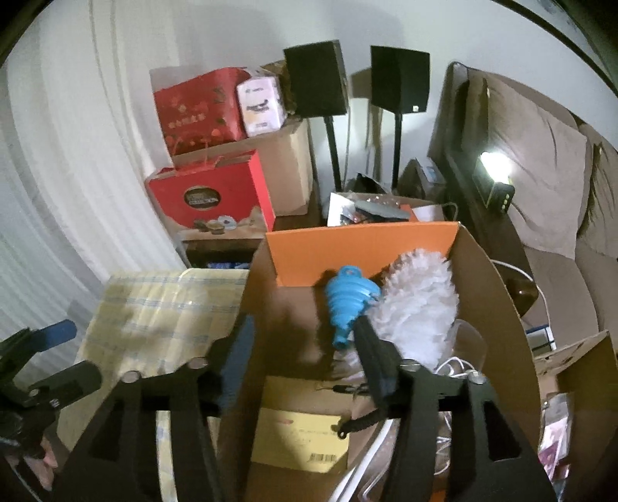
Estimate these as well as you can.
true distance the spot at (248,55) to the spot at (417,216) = 81.5 centimetres.
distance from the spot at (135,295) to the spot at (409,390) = 43.4 centimetres.
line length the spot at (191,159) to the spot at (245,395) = 60.8 centimetres.
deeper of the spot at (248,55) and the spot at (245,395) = The spot at (248,55).
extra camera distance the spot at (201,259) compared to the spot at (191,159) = 13.0 centimetres.
